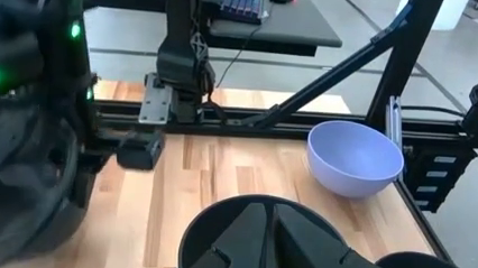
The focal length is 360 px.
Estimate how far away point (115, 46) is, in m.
2.685
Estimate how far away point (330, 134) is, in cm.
61.8
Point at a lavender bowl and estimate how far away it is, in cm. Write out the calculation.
Location: (354, 156)
Edges: (309, 159), (403, 159)
Span in the image = 403 - 309 = 94 px
True span ~ 14.8 cm
Distance = focal length * true span / span in the image = 360 * 14.8 / 94 = 56.7 cm
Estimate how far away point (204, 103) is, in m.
0.670
